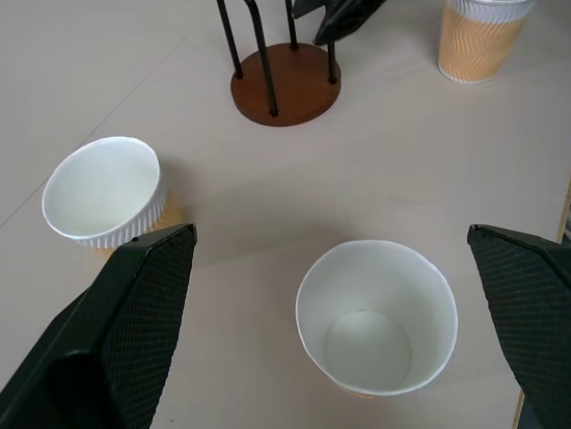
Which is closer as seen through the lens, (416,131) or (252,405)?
(252,405)

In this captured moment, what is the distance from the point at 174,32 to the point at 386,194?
321 mm

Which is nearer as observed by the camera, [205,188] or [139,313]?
[139,313]

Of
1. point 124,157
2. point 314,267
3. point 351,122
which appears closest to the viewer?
point 314,267

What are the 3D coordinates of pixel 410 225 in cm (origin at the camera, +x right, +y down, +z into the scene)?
(9.2, 0.8, 30.1)

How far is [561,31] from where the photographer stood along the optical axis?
37.8cm

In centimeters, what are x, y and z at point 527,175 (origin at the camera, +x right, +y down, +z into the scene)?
(18.6, -3.0, 30.9)

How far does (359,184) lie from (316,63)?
0.145 metres

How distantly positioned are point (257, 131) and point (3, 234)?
24.0 cm

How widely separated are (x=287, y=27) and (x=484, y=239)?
40.1 cm

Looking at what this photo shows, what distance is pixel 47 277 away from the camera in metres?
0.324

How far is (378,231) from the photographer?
30.3 centimetres

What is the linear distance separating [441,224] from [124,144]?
228 mm

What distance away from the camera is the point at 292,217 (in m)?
0.320

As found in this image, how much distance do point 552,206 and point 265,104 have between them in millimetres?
249

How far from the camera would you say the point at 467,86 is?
36.0 cm

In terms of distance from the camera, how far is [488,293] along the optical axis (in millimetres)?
96

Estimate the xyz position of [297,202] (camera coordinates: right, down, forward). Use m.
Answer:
(0.010, -0.010, 0.326)

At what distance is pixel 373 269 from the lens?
0.226 metres

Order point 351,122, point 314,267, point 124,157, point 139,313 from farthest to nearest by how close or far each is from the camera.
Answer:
point 351,122, point 124,157, point 314,267, point 139,313

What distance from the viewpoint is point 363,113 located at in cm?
36.1

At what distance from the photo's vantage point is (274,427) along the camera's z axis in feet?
0.813

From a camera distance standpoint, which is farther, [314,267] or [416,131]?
[416,131]
